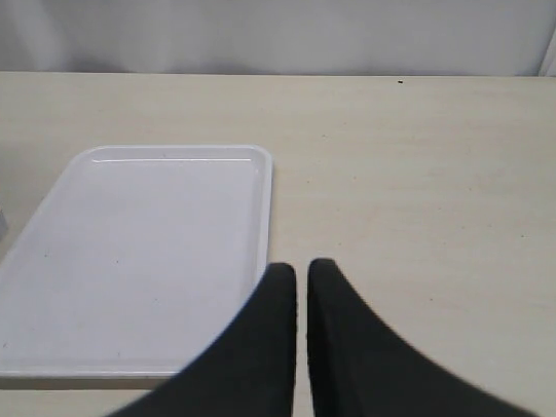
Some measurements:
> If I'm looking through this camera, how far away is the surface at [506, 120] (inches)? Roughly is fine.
Roughly 22 inches
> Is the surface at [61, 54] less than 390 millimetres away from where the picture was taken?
No
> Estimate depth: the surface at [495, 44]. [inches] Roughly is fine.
Roughly 26 inches
